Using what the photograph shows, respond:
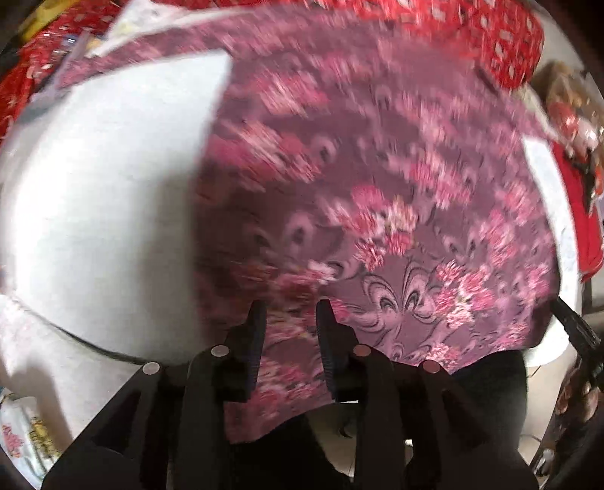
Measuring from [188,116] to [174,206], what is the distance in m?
0.079

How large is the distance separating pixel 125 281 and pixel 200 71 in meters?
0.200

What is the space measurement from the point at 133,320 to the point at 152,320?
2.0cm

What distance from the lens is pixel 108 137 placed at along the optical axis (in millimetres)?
145

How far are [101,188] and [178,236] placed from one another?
93 mm

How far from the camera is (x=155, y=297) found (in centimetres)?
15.1

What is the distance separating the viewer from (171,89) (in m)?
0.156

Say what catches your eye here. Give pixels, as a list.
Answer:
- printed cloth (26, 444)
- red patterned blanket (502, 41)
- floral purple garment (377, 196)

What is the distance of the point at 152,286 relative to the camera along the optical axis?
0.498 feet

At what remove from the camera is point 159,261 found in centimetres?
15.4

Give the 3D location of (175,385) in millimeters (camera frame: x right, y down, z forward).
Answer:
(-40, 48, 63)

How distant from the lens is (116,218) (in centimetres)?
15.0

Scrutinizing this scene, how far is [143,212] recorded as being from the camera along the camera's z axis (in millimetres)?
153

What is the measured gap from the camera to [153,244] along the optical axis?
15.4cm

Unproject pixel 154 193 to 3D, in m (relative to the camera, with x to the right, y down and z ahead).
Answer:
(-0.105, -0.041, 0.154)
